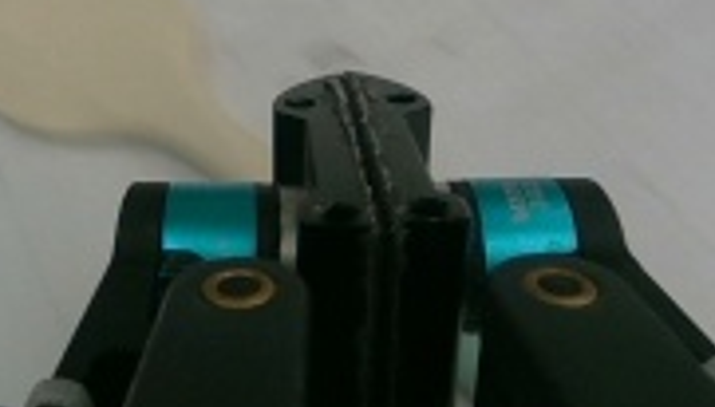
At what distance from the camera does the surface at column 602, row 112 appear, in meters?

0.15

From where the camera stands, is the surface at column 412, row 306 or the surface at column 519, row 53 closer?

surface at column 412, row 306

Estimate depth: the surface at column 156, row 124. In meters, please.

0.15

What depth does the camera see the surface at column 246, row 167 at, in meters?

0.15

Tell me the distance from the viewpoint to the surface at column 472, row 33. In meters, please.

0.16

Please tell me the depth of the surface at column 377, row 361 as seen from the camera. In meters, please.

0.08

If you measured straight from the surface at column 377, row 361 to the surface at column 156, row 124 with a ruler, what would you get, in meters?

0.08

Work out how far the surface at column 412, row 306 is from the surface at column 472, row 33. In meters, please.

0.10

